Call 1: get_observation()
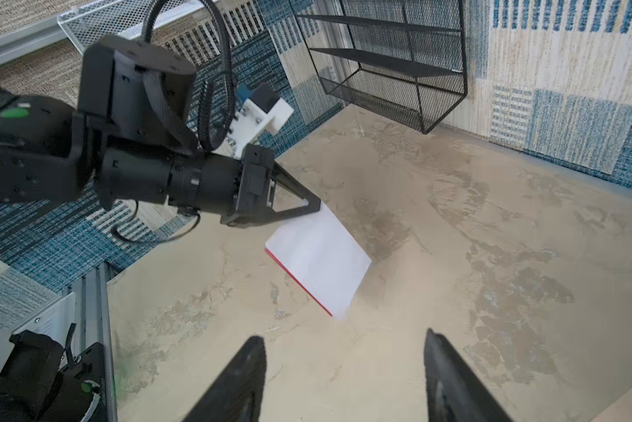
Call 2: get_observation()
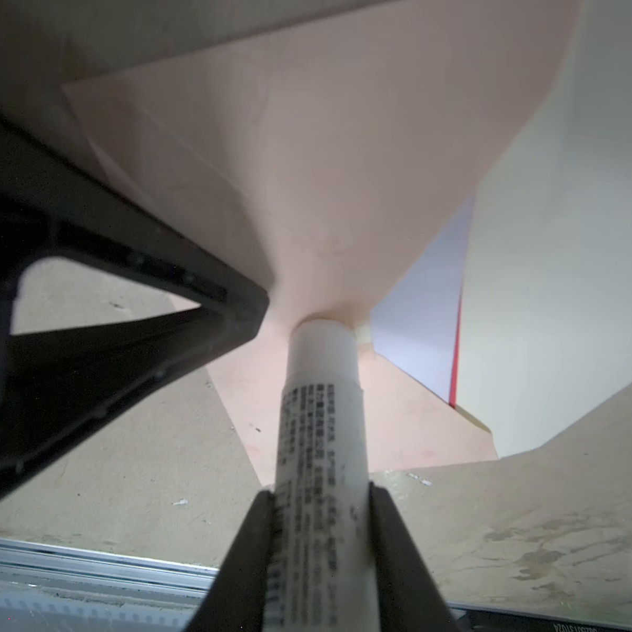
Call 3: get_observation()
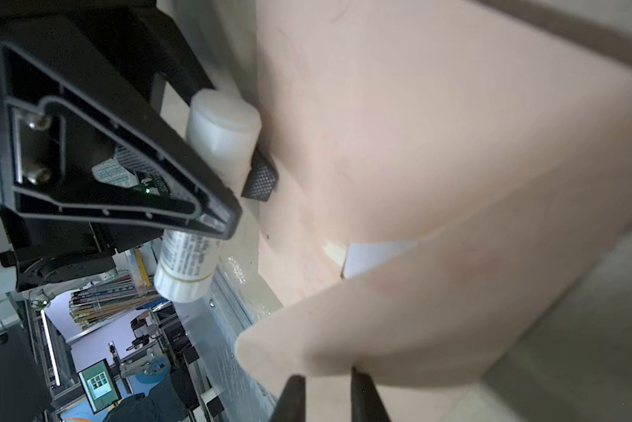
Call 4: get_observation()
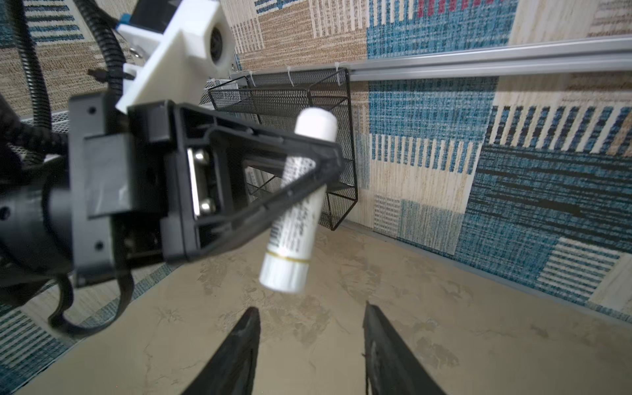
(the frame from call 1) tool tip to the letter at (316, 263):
9.8in.
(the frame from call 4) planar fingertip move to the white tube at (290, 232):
0.4in left / 0.8in up.
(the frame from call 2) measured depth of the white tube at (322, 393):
3.6in.
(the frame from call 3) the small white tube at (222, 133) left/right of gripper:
Left.
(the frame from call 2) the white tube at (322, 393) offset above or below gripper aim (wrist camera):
1.1in up.
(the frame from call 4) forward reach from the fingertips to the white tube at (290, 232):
1.2in.
